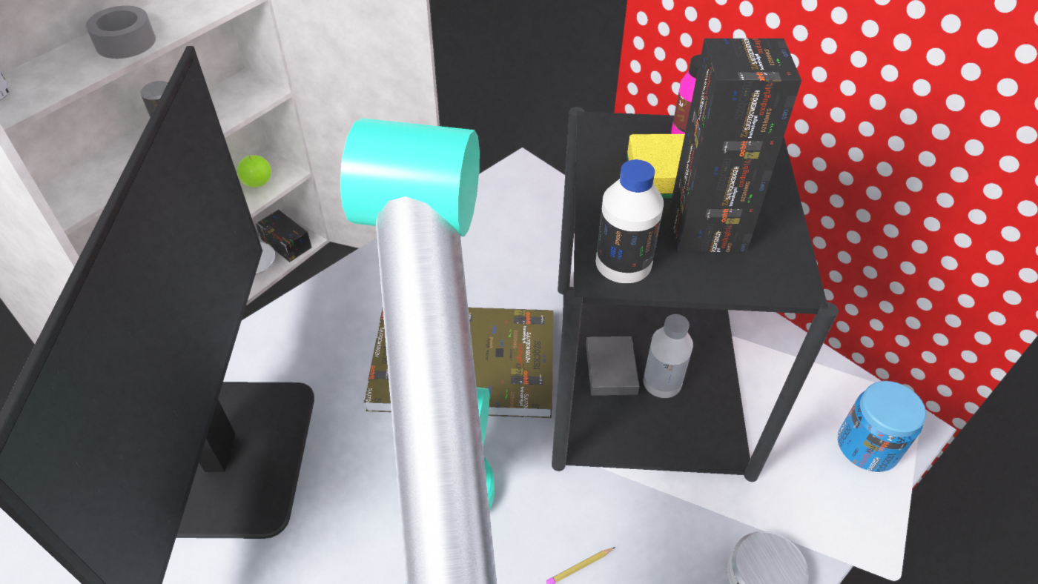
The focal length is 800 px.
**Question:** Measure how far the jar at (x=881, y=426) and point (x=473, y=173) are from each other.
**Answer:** 24.7 in

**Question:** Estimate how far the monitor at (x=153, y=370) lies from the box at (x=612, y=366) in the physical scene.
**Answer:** 22.5 in

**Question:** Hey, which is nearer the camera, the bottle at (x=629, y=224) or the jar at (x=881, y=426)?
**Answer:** The bottle

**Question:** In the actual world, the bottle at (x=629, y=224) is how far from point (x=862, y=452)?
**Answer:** 19.5 in

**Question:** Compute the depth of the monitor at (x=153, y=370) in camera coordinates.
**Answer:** 30.4 in

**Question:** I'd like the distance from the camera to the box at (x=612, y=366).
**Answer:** 42.5 in

